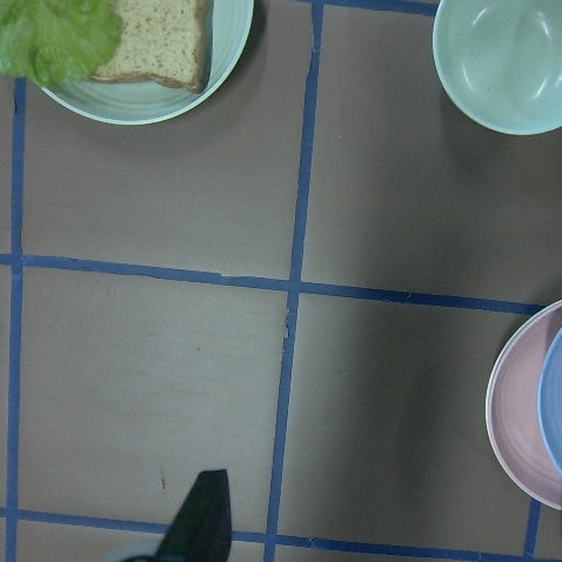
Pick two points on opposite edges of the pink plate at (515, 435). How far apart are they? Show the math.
Real size: about 15.9 cm
Edges: (518, 484), (547, 307)
Size in pixels = sqrt((547 - 518)^2 + (484 - 307)^2) = 179 px
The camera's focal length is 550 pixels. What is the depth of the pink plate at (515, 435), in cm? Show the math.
Distance = focal length * real size / size in pixels = 550 * 15.9 / 179 = 48.9 cm
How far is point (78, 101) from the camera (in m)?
0.44
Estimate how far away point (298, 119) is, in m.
0.46
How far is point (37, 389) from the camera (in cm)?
49.9
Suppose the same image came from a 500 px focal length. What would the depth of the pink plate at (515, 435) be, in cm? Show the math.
Distance = focal length * real size / size in pixels = 500 * 15.9 / 179 = 44.4 cm
